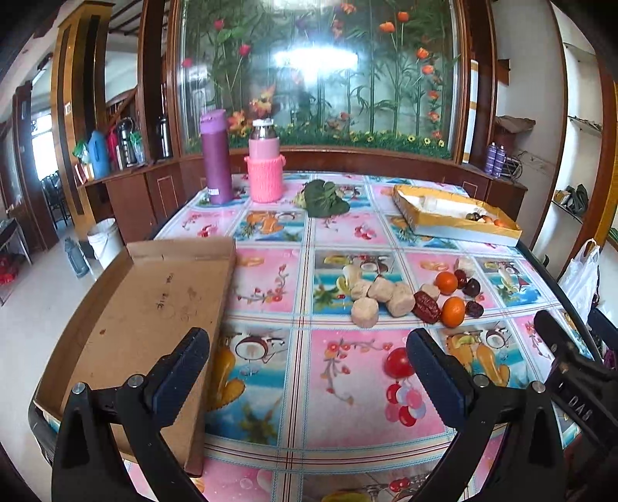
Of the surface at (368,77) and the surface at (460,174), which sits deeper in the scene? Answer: surface at (460,174)
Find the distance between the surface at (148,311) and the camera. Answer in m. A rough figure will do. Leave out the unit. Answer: 0.25
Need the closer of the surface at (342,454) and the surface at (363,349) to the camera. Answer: surface at (342,454)
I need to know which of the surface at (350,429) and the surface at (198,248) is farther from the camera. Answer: surface at (198,248)
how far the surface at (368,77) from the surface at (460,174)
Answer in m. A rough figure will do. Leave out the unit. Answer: 0.83
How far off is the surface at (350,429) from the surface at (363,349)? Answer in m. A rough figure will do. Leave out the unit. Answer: 0.09
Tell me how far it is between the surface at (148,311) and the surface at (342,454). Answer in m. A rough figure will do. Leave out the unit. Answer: 0.27
